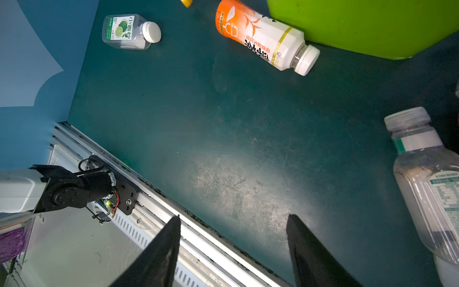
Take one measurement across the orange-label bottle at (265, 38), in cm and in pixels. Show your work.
Physical size ~ 18.5 cm
Edge pixels: (216, 14), (314, 62)
Apparent size = sqrt((314 - 216)**2 + (62 - 14)**2) = 109 px
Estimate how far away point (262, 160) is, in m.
0.301
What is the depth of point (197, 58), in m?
0.361
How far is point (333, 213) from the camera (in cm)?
25.9
